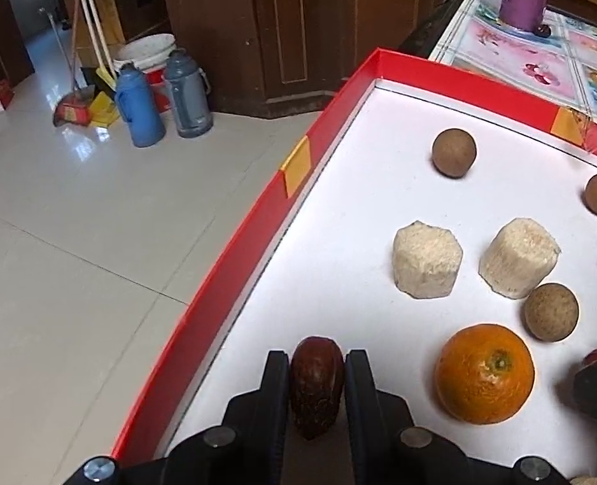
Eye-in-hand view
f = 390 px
Guess how far the surface at (510, 94) is from the lens. Use centimetres. Reply in plain English.
It's about 20.1 cm away.

depth from camera for the surface at (358, 300)
Use centimetres. Reply in plain English.
14.0 cm from the camera.

In this picture, how far from the camera is the surface at (277, 387)? Use centimetres. Reply in plain English.
Roughly 9.3 cm from the viewpoint.

